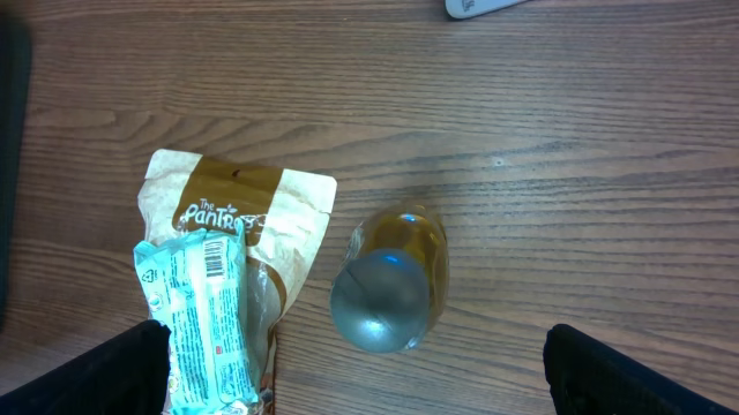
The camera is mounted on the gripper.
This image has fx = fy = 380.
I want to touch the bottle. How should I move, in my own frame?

0.007 meters right; 0.003 meters up; 0.021 meters forward

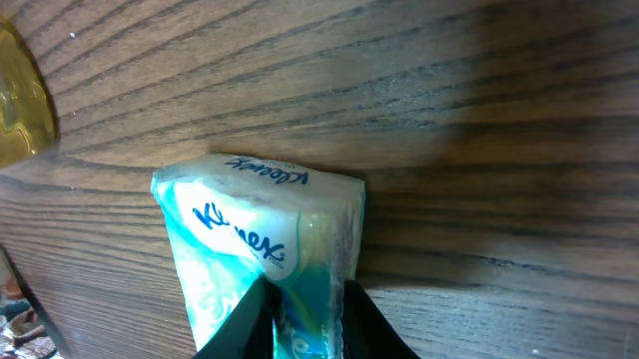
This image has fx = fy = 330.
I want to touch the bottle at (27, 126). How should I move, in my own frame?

0.108 meters left; 0.039 meters up; 0.044 meters forward

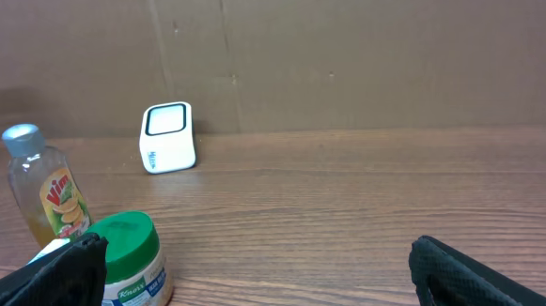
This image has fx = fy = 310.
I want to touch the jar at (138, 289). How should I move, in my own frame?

0.110 meters left; 0.153 meters down; 0.109 meters forward

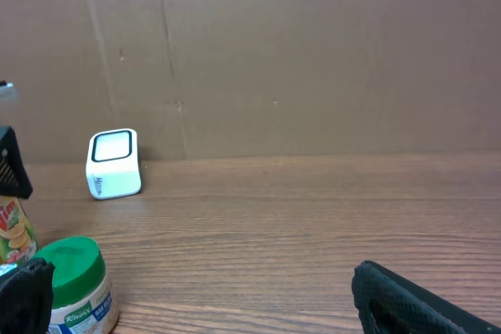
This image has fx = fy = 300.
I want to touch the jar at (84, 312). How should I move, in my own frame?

0.110 meters left; 0.152 meters down; 0.110 meters forward

